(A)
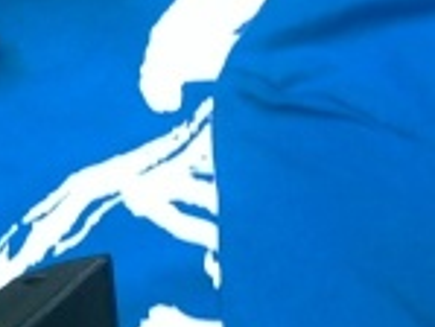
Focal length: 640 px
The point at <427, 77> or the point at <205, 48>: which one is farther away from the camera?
Measured from the camera, the farther of the point at <427, 77> and the point at <205, 48> is the point at <205, 48>.
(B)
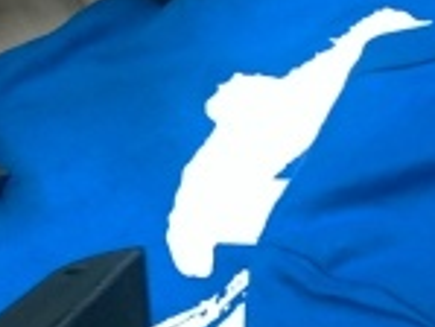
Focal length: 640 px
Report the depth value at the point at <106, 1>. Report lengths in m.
The point at <106, 1> lies at roughly 0.253 metres from the camera.
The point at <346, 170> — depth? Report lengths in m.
Seen from the camera, the point at <346, 170> lies at a depth of 0.168 metres.
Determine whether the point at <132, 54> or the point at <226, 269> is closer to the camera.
Looking at the point at <132, 54> and the point at <226, 269>, what sits nearer the lens is the point at <226, 269>.
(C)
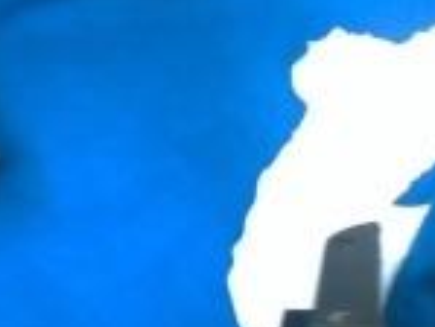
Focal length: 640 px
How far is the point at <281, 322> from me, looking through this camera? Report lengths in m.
The point at <281, 322> lies at roughly 0.085 metres from the camera.
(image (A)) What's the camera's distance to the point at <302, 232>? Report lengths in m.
The range from the camera to the point at <302, 232> is 0.153 metres.
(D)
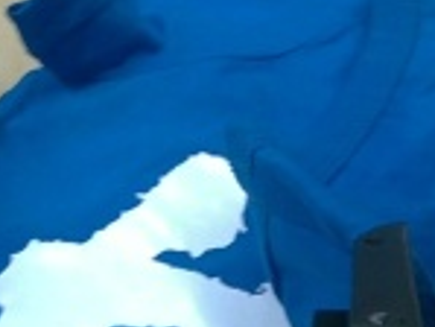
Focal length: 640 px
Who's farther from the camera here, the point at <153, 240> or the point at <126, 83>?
Comparing the point at <153, 240> with the point at <126, 83>, the object at greater depth is the point at <126, 83>.
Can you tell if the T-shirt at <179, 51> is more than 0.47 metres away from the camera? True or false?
False
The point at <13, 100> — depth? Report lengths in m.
Relative to the camera, the point at <13, 100> sits at a depth of 0.240 metres.
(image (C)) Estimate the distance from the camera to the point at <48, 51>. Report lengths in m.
The estimated depth of the point at <48, 51> from the camera is 0.159 metres.
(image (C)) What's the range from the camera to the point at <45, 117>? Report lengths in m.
The point at <45, 117> lies at roughly 0.148 metres from the camera.
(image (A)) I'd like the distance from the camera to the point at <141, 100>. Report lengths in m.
The point at <141, 100> is at a depth of 0.205 metres.
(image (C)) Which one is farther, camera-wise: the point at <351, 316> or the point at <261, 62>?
Checking the point at <351, 316> against the point at <261, 62>, the farther from the camera turns out to be the point at <261, 62>.
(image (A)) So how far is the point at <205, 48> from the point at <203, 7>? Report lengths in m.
The distance from the point at <205, 48> to the point at <203, 7> is 0.021 metres.
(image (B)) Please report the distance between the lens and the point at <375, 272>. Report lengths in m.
The point at <375, 272> has a depth from the camera of 0.150 metres.
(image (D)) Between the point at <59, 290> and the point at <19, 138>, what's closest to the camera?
Of the point at <59, 290> and the point at <19, 138>, the one in front from the camera's view is the point at <59, 290>.
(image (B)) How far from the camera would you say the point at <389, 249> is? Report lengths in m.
The distance between the lens and the point at <389, 249> is 0.153 metres.
